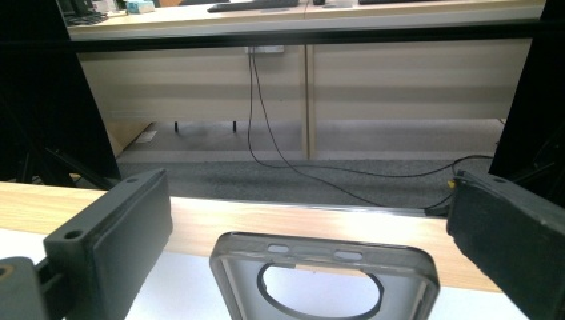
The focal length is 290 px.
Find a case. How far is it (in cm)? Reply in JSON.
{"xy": [397, 267], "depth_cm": 9.3}
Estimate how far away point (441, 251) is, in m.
0.310
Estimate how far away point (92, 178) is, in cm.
128.7
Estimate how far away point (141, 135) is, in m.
2.019
